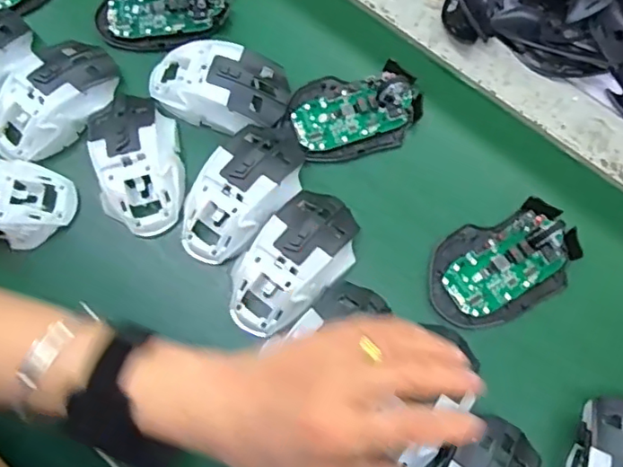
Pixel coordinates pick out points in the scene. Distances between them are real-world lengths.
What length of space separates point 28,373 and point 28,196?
0.189 metres

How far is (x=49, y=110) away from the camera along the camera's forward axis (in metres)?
0.441

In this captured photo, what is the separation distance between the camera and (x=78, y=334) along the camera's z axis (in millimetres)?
296

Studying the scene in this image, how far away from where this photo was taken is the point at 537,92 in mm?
463

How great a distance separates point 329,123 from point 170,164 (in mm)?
131

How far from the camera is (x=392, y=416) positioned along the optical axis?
268mm

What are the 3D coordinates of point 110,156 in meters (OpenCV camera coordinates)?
(-0.152, -0.058, 0.422)

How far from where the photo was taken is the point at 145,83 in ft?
1.552

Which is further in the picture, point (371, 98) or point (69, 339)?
point (371, 98)

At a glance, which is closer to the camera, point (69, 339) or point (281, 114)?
point (69, 339)

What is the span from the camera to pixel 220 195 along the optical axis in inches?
16.29

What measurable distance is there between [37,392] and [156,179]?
0.187 metres

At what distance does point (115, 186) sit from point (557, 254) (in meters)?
0.334

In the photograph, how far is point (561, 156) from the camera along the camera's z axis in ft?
1.489

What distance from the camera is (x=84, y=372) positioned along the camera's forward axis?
0.286m

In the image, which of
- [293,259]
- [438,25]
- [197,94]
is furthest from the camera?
[438,25]

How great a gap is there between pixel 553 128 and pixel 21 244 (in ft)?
1.425

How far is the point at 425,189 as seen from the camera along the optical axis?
1.517 ft

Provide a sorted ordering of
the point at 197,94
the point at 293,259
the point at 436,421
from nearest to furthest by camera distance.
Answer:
1. the point at 436,421
2. the point at 293,259
3. the point at 197,94

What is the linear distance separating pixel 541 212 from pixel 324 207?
16.2 cm

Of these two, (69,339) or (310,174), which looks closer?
(69,339)

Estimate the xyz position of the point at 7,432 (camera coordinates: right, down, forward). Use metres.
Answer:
(-0.202, 0.132, 0.371)

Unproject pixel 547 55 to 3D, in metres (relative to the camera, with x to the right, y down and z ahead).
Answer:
(0.198, -0.150, 0.469)
